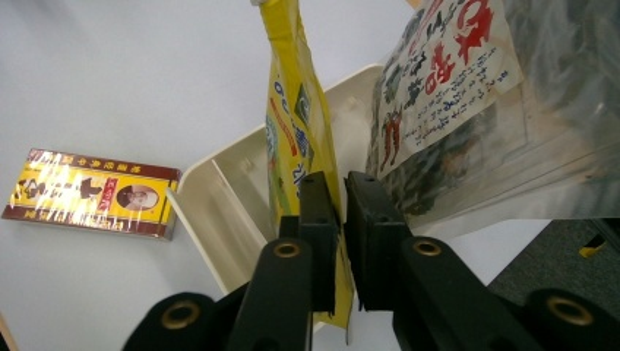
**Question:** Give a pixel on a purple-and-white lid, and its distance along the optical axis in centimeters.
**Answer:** I can't see the purple-and-white lid here.

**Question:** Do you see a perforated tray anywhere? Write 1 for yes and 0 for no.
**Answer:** 0

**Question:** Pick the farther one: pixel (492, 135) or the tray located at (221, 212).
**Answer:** the tray located at (221, 212)

